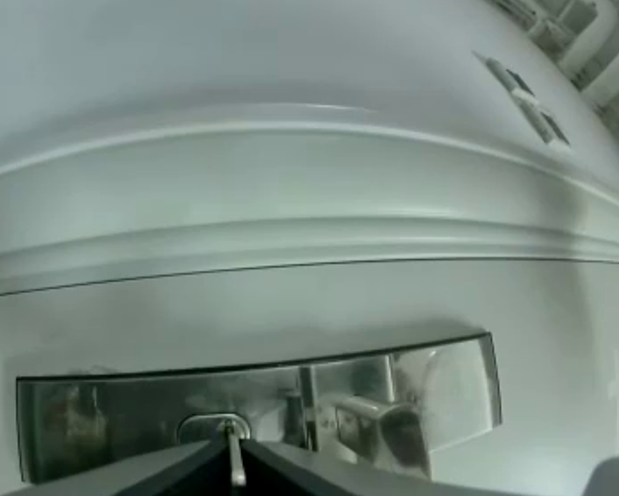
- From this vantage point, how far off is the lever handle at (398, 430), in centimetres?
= 9.3
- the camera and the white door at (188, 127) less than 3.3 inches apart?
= No
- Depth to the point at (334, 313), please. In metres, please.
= 0.163
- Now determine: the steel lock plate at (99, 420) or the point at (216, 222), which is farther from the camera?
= point at (216, 222)
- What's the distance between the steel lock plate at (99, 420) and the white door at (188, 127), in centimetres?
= 19.2
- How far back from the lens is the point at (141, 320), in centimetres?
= 12.8
